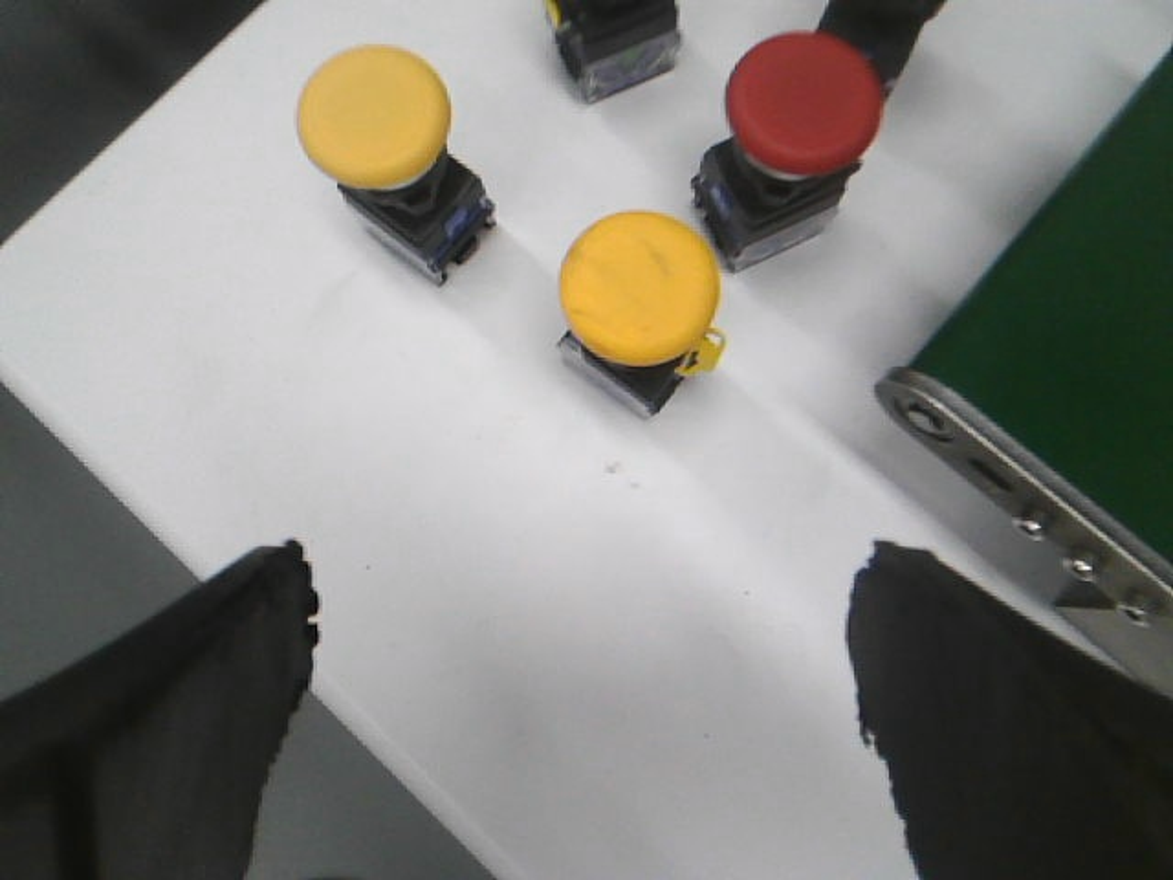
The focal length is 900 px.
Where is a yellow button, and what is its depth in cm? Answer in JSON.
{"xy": [372, 110], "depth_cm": 21.9}
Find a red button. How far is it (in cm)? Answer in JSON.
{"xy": [803, 96], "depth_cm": 21.7}
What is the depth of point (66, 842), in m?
0.06
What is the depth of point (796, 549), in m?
0.27
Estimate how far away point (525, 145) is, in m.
0.30
